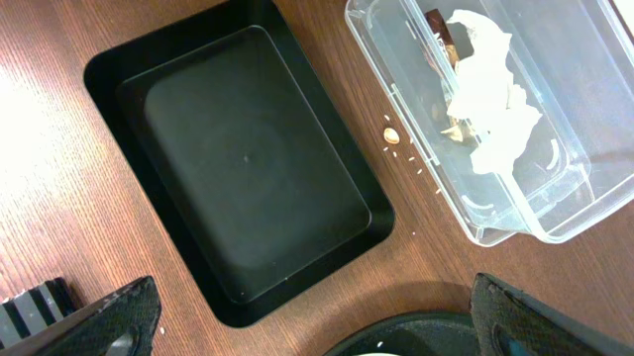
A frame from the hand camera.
lateral correction for the shallow black tray at pixel (250, 166):
left
the shallow black tray at pixel (250, 166) forward separation from the jaw tips along the gripper's axis (millimeters):
230
